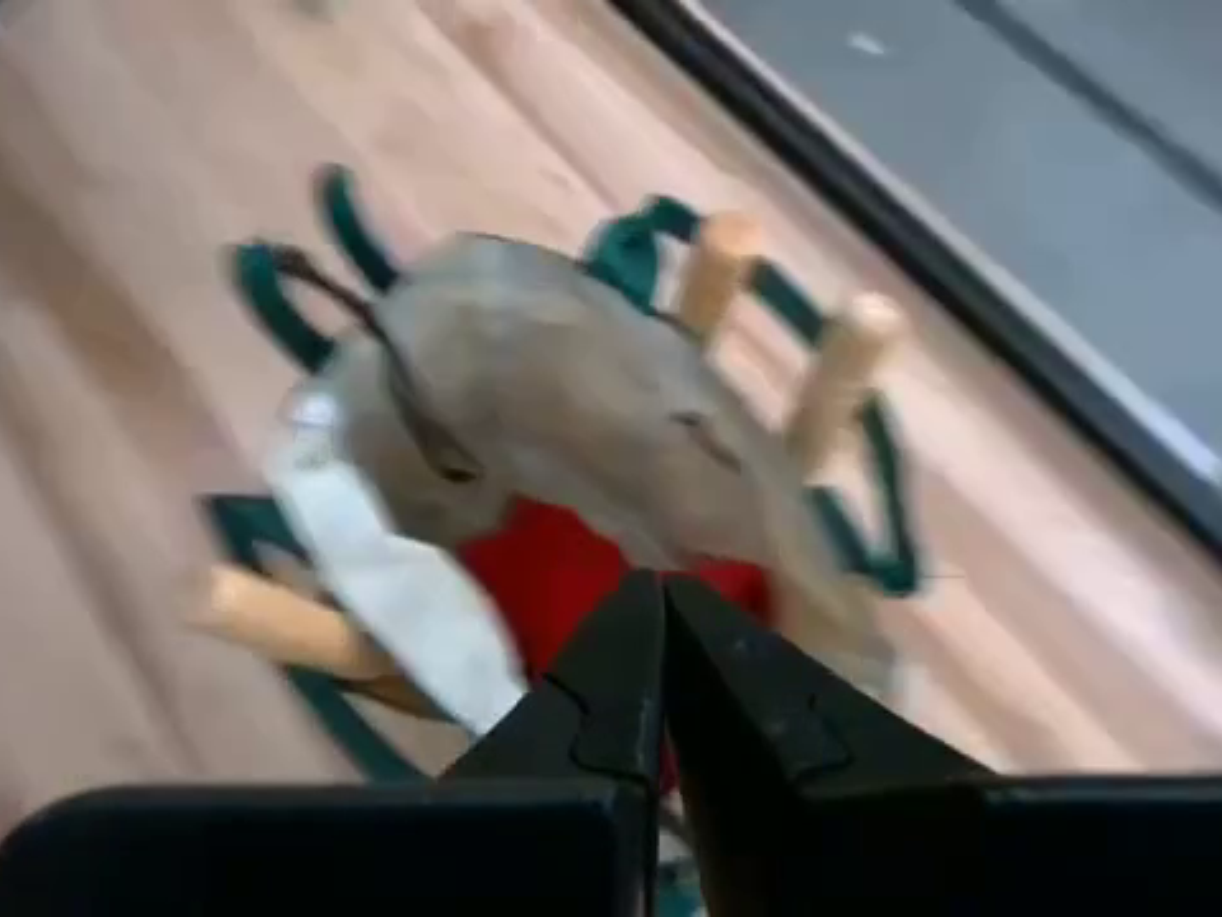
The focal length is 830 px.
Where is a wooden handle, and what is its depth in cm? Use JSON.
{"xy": [726, 238], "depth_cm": 21.5}
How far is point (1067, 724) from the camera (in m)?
0.349
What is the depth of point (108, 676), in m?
0.344
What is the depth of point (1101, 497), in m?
0.386
